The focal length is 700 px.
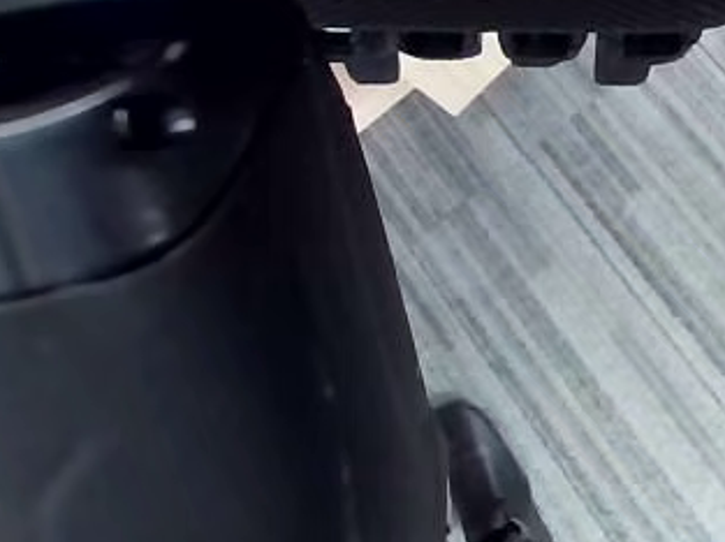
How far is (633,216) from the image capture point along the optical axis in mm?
596

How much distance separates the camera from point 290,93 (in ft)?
0.201

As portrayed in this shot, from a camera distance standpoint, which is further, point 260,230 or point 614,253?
point 614,253

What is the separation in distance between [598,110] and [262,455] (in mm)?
611

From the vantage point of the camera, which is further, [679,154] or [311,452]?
[679,154]

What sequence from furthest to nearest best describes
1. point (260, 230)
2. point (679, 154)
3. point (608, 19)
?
point (679, 154) → point (608, 19) → point (260, 230)

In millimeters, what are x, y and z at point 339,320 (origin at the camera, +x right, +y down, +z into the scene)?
(-2, 5, 66)

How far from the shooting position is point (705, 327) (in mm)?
576

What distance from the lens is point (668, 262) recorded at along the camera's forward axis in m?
0.586

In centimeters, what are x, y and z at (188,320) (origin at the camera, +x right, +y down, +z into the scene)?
(-1.3, 0.4, 5.5)

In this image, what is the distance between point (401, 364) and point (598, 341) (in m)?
0.572

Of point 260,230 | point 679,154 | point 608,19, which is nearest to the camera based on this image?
point 260,230

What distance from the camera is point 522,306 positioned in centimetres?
63.4

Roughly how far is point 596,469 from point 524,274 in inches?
6.99

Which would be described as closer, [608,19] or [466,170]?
[608,19]

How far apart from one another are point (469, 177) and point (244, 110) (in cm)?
61.1

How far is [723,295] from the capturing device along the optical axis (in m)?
0.570

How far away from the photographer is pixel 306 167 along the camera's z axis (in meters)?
0.063

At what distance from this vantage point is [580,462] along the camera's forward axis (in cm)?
61.5

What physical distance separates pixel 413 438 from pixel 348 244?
23 mm

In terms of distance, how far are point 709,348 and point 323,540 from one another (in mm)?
591

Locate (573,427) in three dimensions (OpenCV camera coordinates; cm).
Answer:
(18.6, 13.7, 61.7)

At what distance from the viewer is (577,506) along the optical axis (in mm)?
616
